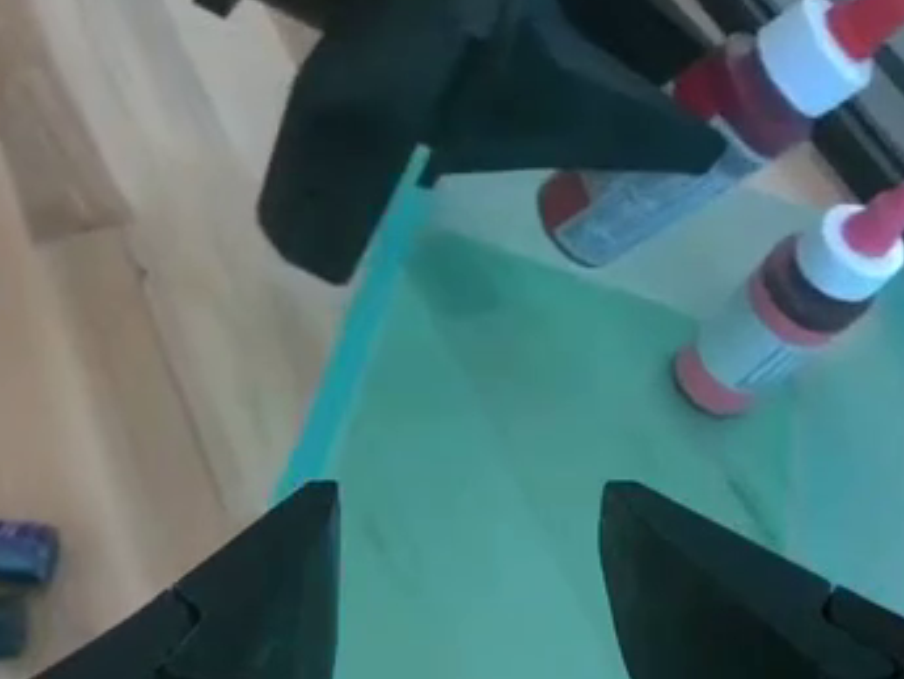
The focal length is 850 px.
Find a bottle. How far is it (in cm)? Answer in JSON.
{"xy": [782, 74], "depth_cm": 20.9}
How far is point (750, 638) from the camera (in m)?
0.070
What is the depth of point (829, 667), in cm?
6.1
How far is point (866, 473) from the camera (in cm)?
29.2
